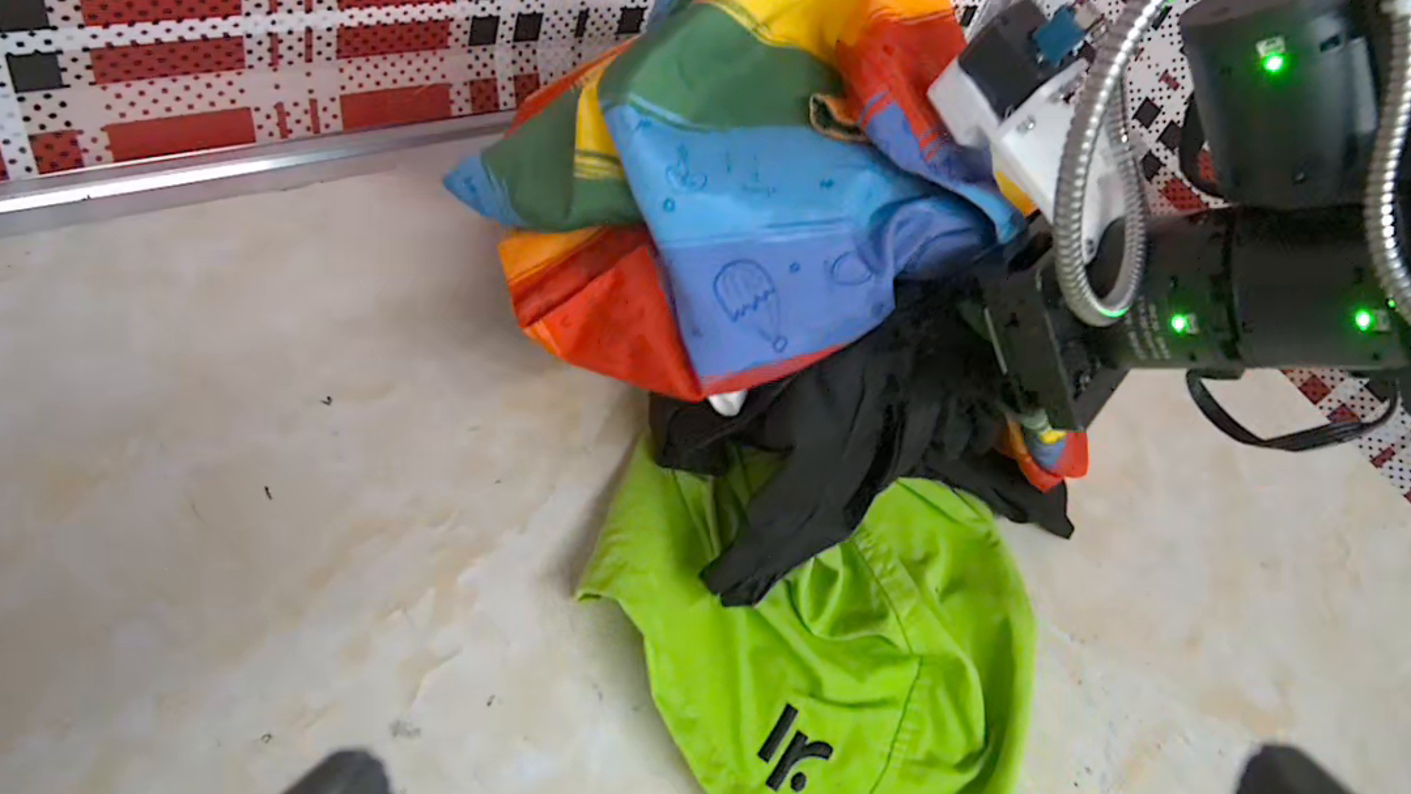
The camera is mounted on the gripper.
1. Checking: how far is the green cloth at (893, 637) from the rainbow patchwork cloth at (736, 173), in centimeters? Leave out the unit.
21.8
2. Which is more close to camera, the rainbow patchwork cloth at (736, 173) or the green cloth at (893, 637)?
rainbow patchwork cloth
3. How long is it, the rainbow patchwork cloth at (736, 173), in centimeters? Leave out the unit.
20.8
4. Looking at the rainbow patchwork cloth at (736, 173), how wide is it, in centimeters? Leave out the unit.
13.8
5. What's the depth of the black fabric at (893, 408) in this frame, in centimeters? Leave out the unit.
36.5
